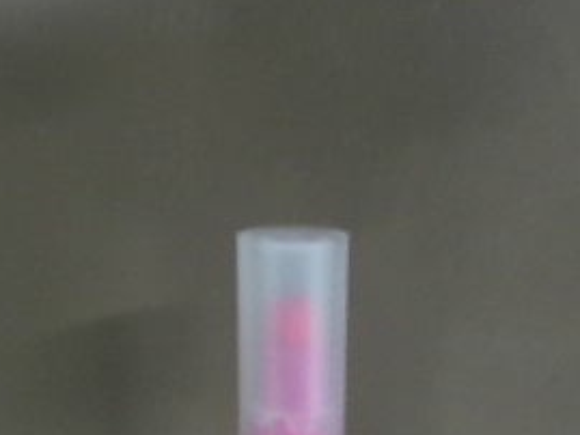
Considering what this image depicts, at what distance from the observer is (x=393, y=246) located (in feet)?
0.598

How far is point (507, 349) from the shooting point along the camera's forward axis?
0.185m

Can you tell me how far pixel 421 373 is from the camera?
185 millimetres

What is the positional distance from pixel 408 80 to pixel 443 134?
0.037 ft

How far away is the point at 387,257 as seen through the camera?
18.3 cm

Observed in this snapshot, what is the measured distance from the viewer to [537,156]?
181mm

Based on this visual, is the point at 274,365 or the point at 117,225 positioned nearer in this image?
the point at 274,365

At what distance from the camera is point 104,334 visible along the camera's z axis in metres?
0.184

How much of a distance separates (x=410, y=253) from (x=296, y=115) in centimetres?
3.2

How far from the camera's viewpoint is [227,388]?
18.5 centimetres

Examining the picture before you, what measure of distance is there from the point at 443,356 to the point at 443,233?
0.023m

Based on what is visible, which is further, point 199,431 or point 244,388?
point 199,431

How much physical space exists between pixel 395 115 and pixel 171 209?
4.3 centimetres

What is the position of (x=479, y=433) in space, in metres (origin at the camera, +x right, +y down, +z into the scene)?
(0.035, 0.040, 0.187)

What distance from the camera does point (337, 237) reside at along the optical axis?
15.1cm

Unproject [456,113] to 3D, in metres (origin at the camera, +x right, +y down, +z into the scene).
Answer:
(0.029, -0.018, 0.180)

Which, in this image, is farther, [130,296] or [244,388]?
[130,296]

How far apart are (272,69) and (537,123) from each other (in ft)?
0.154

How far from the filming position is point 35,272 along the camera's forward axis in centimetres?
18.2

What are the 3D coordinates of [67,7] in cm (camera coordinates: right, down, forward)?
(-3.9, -3.7, 17.7)
